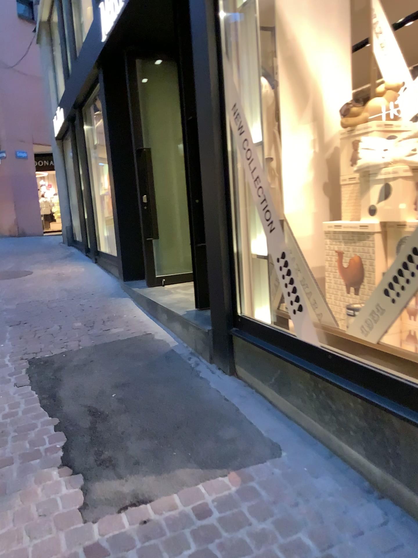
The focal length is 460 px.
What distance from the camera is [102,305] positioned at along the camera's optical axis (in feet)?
16.2

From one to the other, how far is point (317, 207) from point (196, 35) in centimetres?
143

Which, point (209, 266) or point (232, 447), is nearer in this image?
point (232, 447)

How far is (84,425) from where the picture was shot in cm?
250

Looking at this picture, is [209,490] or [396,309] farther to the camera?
[396,309]

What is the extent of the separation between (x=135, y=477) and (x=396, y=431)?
1.12 metres

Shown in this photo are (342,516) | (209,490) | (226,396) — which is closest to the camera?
(342,516)

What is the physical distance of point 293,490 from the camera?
6.16 ft

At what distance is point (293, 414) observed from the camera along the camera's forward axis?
2410 mm

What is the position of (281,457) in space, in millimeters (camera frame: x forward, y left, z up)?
(2105, -333, -845)

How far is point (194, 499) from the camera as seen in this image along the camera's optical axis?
1864 mm

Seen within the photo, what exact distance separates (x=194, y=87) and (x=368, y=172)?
1350 millimetres

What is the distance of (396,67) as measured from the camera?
9.39 ft

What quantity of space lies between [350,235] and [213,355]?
3.99 ft

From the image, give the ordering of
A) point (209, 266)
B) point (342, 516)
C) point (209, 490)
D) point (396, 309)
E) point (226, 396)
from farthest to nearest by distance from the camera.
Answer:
point (209, 266), point (226, 396), point (396, 309), point (209, 490), point (342, 516)

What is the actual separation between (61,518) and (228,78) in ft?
7.97

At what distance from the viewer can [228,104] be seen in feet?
9.07

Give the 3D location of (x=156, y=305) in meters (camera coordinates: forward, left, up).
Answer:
(4.38, 0.49, -0.31)

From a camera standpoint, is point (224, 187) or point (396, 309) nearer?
point (396, 309)

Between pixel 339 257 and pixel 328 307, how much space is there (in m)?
0.33

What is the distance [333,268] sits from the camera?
9.91 ft

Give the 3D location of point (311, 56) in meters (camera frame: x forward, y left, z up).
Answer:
(3.10, -0.70, 1.46)

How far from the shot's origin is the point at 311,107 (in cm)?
317
